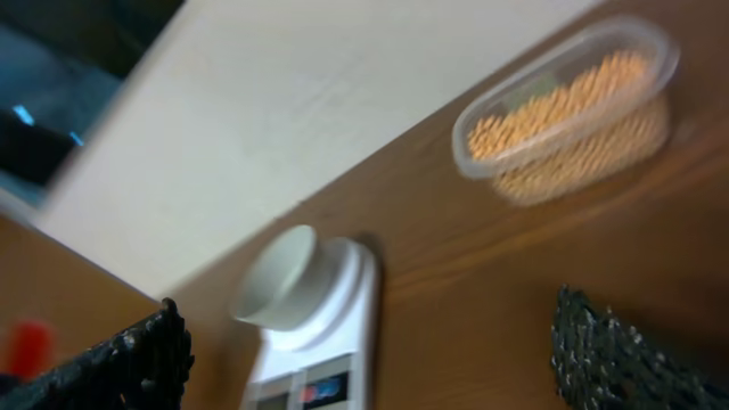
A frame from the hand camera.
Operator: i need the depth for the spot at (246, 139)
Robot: around 677 millimeters
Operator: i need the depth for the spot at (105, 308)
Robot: around 913 millimeters
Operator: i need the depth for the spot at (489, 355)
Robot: around 250 millimeters
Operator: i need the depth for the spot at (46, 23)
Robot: around 711 millimeters
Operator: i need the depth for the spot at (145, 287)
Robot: around 1004 millimeters
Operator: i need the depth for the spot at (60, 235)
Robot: around 913 millimeters
